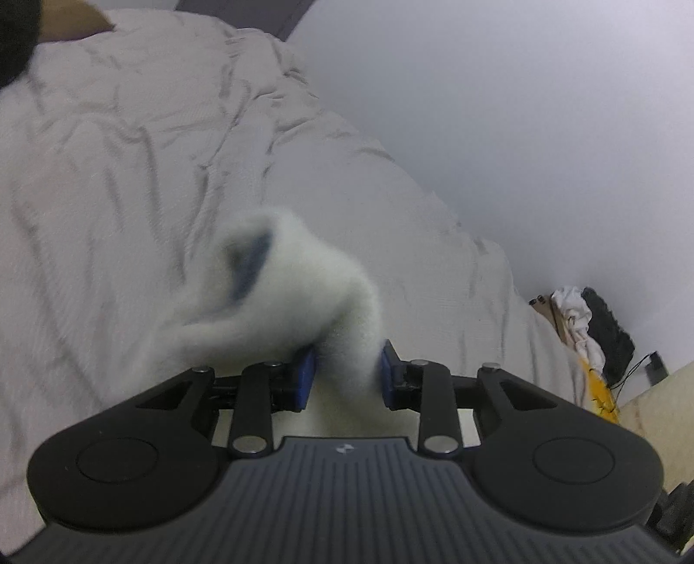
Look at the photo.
Which is at less depth: the point at (244, 83) or the point at (463, 110)? Answer: The point at (244, 83).
Tell me the distance between the camera and the point at (564, 279). Answer: 1.116 m.
How far does the point at (258, 11) lie from the point of view of this shot? Answer: 1.165 m.
